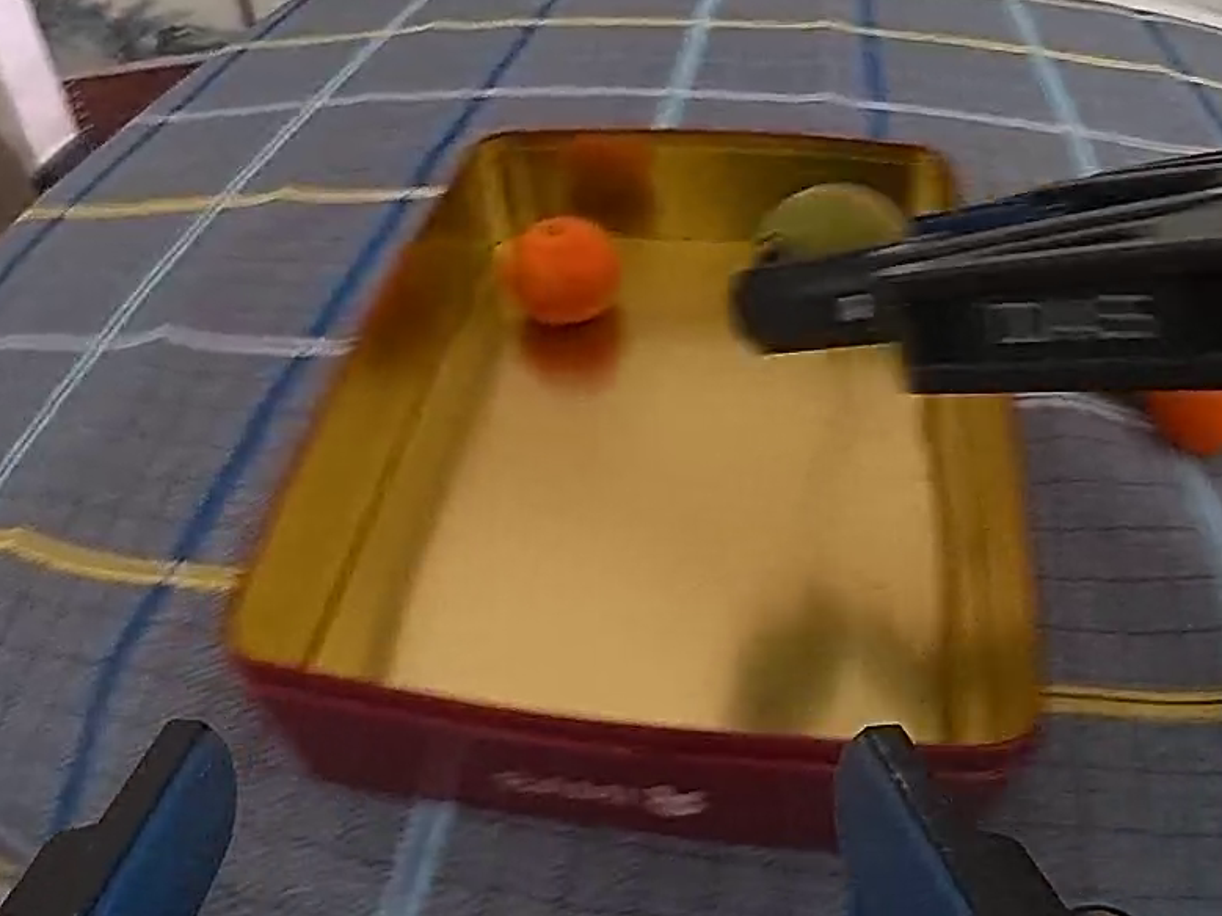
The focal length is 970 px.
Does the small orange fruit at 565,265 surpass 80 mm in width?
No
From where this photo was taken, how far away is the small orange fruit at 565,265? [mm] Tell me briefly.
316 mm from the camera.
